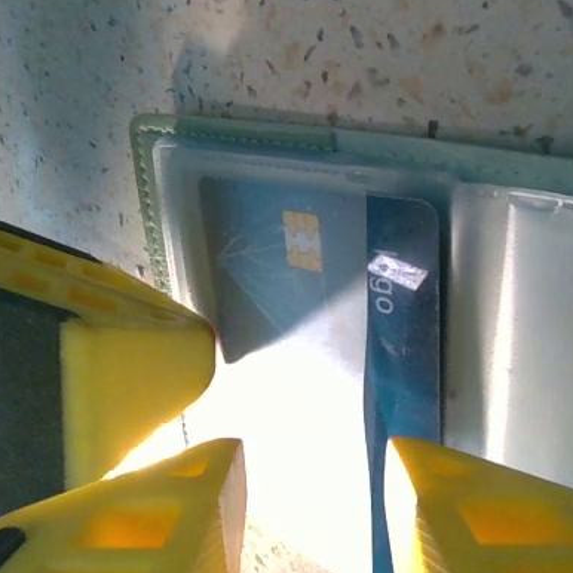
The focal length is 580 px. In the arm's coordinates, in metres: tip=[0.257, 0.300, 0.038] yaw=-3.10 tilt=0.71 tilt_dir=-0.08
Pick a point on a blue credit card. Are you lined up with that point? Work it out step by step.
Blue credit card: at (401, 319)
Going straight down, the gripper lands at: (391, 402)
Offset right in the image ≈ 0.002 m
Offset up in the image ≈ 0.018 m
Image right, in the arm's axes = (cos(yaw), sin(yaw)) = (cos(-3.10), sin(-3.10)) = (-0.999, -0.042)
Image up, in the arm's axes = (-sin(yaw), cos(yaw)) = (0.042, -0.999)
Move = offset right × image right + offset up × image up = 0.002 × (-0.999, -0.042) + 0.018 × (0.042, -0.999) = (-0.001, -0.018) m
New position = tip + move = (0.257, 0.300) + (-0.001, -0.018) = (0.256, 0.282) m
Distance to move = √((-0.001)² + (-0.018)²) = 0.018 m
Lined up (within 0.02 m)? 0.018 < 0.02, so yes
